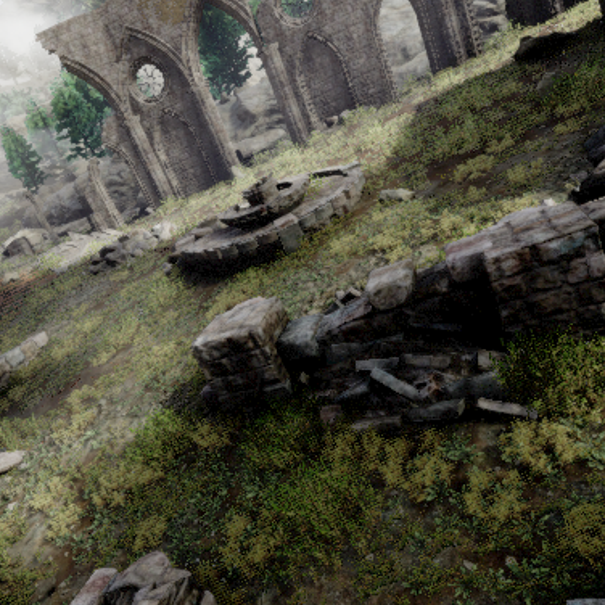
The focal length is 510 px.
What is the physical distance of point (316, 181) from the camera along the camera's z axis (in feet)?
54.9

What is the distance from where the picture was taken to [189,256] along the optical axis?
1554cm

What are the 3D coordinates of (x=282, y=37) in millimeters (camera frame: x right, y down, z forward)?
(-1058, -12325, 25528)

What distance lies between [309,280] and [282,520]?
719cm

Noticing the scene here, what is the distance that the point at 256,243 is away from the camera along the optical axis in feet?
46.5

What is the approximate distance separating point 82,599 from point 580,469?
5434mm

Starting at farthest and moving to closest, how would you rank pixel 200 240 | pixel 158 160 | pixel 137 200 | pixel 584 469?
pixel 137 200 > pixel 158 160 > pixel 200 240 > pixel 584 469

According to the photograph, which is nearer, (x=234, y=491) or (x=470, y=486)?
(x=470, y=486)

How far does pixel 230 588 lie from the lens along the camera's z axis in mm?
5839

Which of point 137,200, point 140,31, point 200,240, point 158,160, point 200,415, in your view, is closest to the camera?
point 200,415

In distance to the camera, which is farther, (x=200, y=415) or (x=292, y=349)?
(x=200, y=415)

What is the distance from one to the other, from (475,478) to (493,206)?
731 cm

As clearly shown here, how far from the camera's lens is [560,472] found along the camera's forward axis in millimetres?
5596

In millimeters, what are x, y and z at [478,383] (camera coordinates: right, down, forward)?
(2288, 1090, 6849)

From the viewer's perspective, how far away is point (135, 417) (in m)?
10.4

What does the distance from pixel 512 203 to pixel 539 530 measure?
758 centimetres

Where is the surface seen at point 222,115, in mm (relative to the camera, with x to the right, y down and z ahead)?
(-6687, -15172, 43497)

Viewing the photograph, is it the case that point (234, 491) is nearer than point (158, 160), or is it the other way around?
point (234, 491)

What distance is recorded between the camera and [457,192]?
12.9 metres

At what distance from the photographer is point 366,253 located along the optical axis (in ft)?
40.0

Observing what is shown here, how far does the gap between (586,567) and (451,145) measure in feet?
42.3

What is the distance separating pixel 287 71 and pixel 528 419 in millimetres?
23526

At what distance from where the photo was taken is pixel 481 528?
5291 mm
